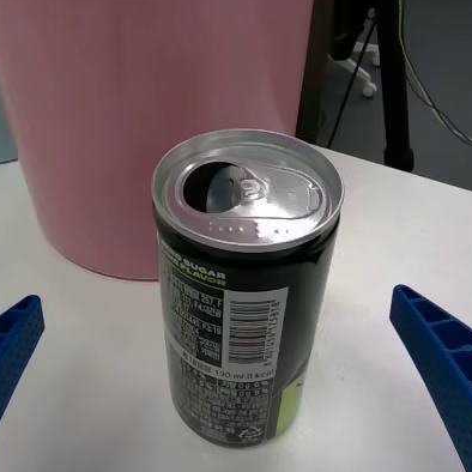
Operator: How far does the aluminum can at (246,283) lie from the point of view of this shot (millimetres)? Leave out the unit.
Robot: 115
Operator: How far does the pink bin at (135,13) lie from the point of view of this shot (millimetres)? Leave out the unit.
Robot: 151
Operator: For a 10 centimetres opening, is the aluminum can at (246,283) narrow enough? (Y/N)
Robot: Y
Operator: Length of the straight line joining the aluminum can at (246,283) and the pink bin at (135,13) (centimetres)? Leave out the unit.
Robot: 9.2
